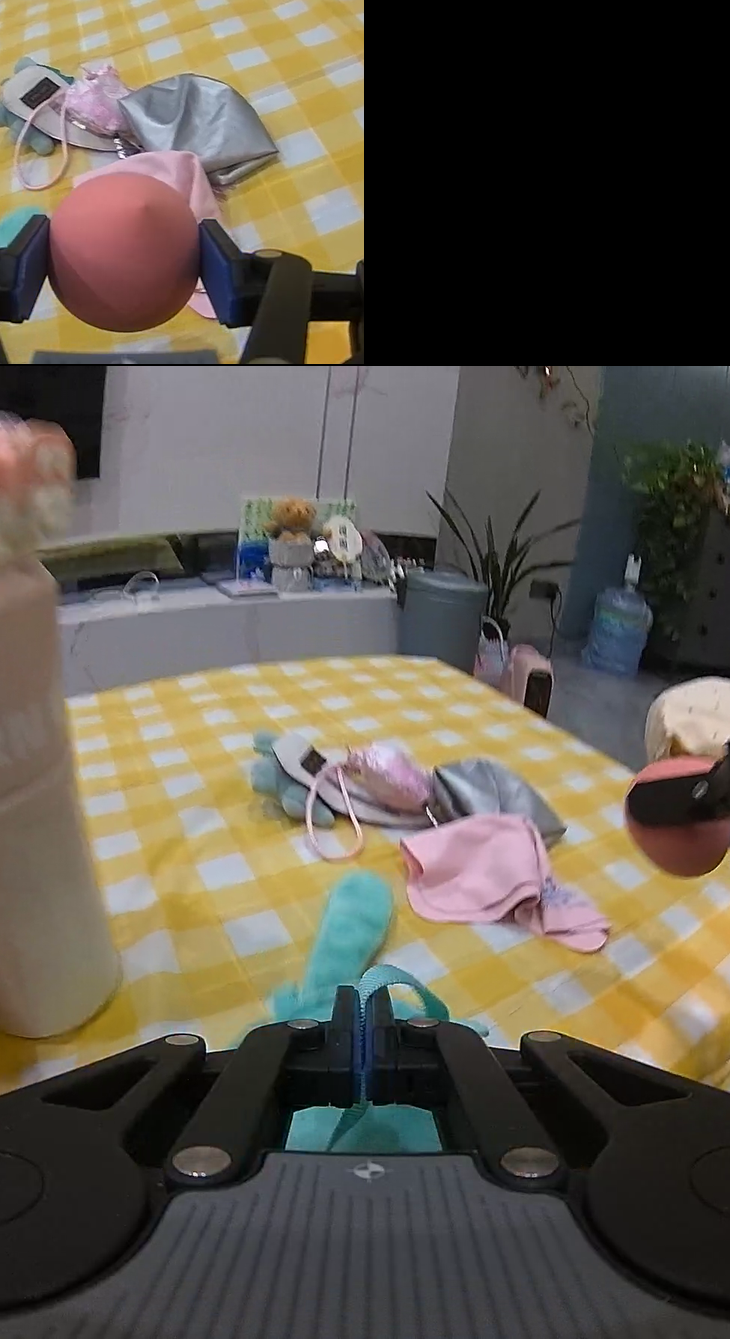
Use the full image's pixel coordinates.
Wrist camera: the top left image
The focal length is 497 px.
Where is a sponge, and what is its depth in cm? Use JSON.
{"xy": [125, 249], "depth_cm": 11.5}
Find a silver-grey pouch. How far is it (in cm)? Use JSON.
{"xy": [194, 130], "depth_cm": 30.0}
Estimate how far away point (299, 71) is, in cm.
35.3
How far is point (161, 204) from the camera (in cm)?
12.1
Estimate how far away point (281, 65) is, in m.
0.36
